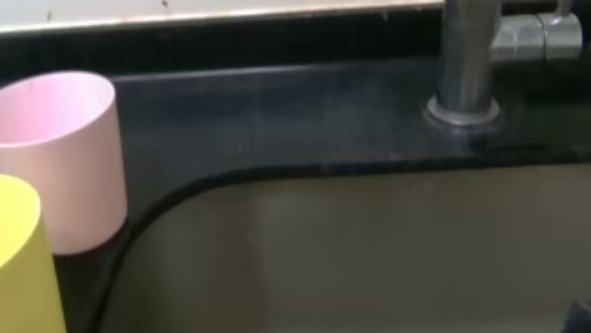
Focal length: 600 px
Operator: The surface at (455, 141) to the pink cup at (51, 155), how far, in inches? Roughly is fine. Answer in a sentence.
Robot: It's about 10 in.
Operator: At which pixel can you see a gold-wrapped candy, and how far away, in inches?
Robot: The camera can't see the gold-wrapped candy from here.
